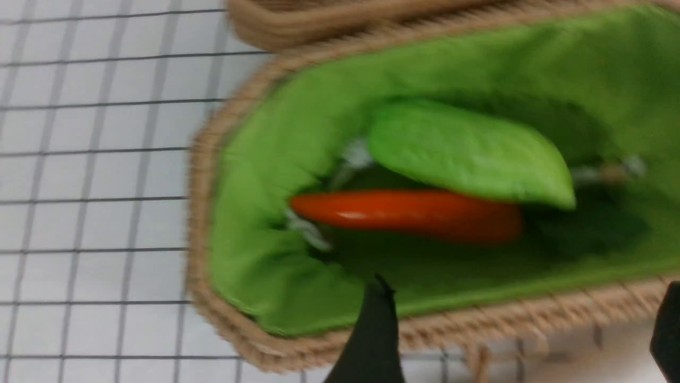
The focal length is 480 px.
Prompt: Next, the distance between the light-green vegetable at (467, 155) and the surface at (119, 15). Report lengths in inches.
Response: 13.0 in

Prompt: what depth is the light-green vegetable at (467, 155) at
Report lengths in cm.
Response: 25.0 cm

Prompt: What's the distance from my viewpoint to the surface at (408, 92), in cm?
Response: 28.1 cm

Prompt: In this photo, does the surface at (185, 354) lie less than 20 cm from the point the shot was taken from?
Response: No

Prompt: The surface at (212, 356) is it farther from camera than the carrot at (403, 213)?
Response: Yes

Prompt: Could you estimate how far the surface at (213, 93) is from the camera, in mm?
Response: 382 mm

